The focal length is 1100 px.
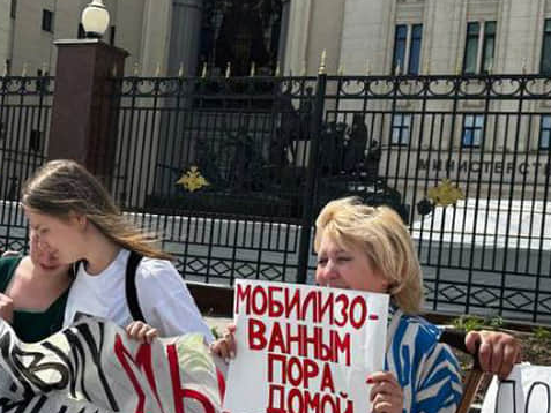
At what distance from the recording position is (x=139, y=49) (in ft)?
162

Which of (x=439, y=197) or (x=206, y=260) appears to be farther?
(x=206, y=260)

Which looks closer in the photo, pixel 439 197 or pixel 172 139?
pixel 439 197

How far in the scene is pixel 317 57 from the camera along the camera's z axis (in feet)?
145

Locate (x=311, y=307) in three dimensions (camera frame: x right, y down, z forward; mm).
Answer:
(117, 335, 3650)

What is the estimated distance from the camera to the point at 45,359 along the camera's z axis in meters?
4.51

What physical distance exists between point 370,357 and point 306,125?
8.89m

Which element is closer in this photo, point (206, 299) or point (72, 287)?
point (72, 287)

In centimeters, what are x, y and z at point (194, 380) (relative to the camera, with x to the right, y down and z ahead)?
(-31, 67, 424)

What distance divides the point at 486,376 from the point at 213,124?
31.0 feet

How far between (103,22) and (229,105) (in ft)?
6.30

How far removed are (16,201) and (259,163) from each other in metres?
5.37

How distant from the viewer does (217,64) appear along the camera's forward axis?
4698cm

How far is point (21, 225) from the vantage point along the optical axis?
1462 cm

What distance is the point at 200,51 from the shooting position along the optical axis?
4767cm

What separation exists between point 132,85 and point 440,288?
4289 mm

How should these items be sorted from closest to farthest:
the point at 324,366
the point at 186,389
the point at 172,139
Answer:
the point at 324,366 → the point at 186,389 → the point at 172,139

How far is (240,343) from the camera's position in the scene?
3822mm

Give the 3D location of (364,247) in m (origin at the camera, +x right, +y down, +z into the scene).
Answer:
(0.30, 0.14, 3.80)

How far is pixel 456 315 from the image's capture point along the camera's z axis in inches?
410

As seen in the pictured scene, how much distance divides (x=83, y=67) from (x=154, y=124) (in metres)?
1.08

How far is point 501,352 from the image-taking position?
340cm

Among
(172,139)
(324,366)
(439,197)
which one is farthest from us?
(172,139)
